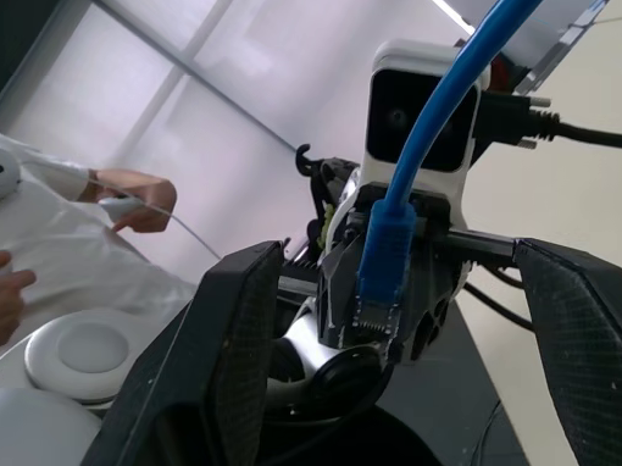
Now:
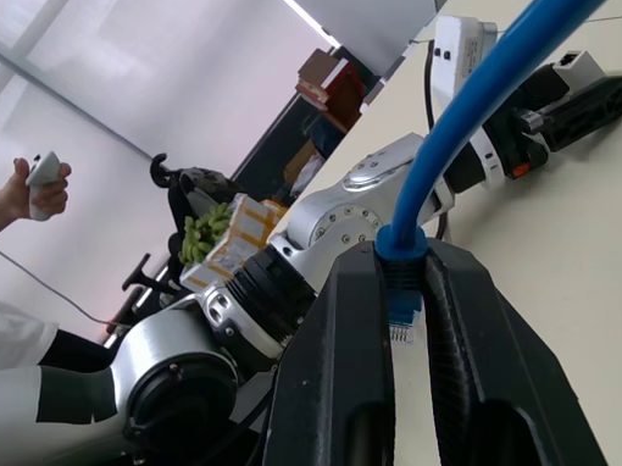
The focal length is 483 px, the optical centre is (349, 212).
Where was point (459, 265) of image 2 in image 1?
on the gripper
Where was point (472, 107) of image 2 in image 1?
on the gripper
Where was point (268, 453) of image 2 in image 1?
on the gripper
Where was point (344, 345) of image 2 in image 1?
on the gripper
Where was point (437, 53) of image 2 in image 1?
moved
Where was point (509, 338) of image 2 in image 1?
on the gripper
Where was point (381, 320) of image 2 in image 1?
on the gripper
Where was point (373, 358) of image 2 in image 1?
on the gripper
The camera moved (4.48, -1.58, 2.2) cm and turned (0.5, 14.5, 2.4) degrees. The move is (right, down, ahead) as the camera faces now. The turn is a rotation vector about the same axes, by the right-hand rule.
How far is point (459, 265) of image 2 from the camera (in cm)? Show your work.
Match in image 1: it moves with the camera, so can't triangulate
Depth ≈ 8.2 cm
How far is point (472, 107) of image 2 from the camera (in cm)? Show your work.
Match in image 1: it moves with the camera, so can't triangulate
Depth ≈ 6.7 cm
